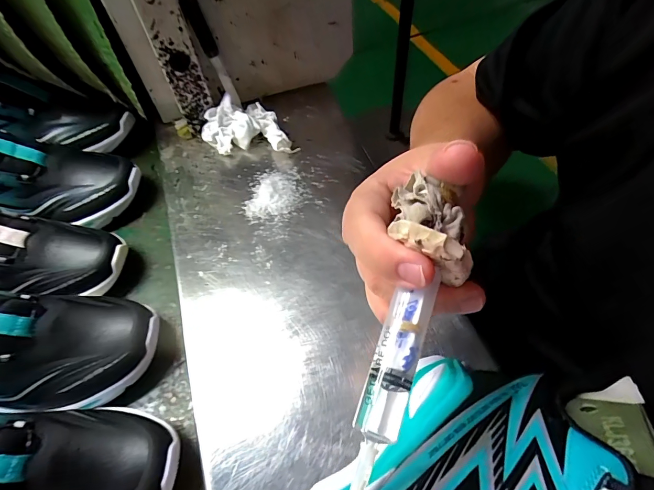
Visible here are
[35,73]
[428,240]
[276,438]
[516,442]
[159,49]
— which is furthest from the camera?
[35,73]

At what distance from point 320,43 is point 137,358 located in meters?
0.408

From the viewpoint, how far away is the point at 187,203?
0.419 metres

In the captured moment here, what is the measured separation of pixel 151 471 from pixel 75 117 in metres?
0.411

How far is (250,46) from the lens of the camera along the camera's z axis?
452 mm

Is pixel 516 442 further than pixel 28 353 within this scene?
No

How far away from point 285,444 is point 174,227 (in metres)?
0.242

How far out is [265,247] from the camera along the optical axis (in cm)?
38.0

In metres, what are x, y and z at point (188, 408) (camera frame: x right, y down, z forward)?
(-0.120, 0.142, 0.329)

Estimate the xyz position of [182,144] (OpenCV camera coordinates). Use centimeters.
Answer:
(-17.8, -12.4, 46.9)

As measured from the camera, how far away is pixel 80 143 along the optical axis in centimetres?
45.6

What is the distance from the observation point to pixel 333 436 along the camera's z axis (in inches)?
11.13

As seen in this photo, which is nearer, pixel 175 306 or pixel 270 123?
pixel 175 306

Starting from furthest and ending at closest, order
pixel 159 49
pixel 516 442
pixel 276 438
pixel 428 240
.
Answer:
pixel 159 49 → pixel 276 438 → pixel 516 442 → pixel 428 240

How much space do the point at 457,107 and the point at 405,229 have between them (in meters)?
0.220

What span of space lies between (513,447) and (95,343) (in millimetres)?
315

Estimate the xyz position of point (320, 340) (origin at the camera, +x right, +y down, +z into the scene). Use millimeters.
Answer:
(-5, 81, 322)

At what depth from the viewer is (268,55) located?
1.540 feet

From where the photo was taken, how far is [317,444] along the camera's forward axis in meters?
0.280

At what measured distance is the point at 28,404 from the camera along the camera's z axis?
12.22 inches

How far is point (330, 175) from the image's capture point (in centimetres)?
42.9

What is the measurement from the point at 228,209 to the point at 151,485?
253 millimetres

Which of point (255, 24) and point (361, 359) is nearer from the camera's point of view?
point (361, 359)
